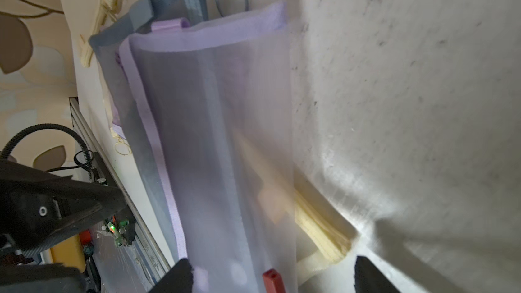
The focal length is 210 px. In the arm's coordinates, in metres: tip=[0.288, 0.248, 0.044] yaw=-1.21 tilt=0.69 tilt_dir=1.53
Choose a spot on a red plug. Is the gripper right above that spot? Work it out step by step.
Red plug: at (271, 279)
Spot straight below the gripper: (304, 236)
Offset right in the image ≈ -0.012 m
Offset up in the image ≈ -0.022 m
Image right, in the arm's axes = (cos(yaw), sin(yaw)) = (cos(-1.21), sin(-1.21)) = (0.353, -0.936)
Image up, in the arm's axes = (-sin(yaw), cos(yaw)) = (0.936, 0.353)
Move = offset right × image right + offset up × image up = -0.012 × (0.353, -0.936) + (-0.022) × (0.936, 0.353) = (-0.025, 0.003) m
Goal = tip + move = (0.288, 0.248) + (-0.025, 0.003) = (0.263, 0.251) m
Length of the move = √((-0.025)² + 0.003²) = 0.025 m
Lined up (within 0.02 m)? 0.025 ≥ 0.02, so no
